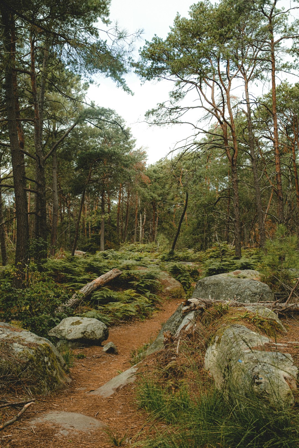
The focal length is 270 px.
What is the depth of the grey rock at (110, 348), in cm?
568.0
